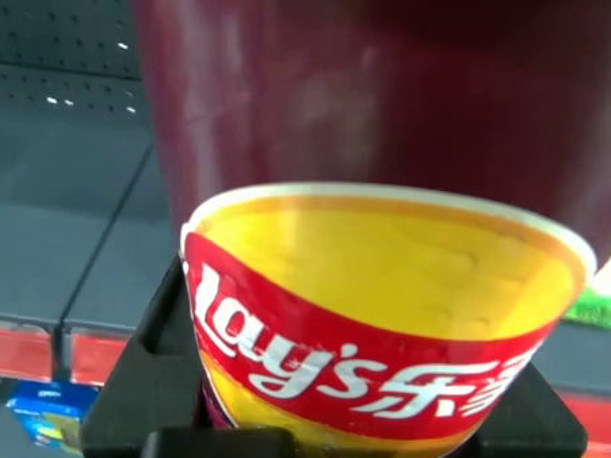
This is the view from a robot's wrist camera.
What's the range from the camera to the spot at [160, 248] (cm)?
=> 40 cm
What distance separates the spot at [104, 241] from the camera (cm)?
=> 40 cm
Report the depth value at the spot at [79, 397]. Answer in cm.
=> 62 cm
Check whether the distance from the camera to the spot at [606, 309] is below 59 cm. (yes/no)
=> Yes
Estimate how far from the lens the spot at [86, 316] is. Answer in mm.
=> 340 mm
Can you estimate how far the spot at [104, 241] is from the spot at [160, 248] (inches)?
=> 2 in
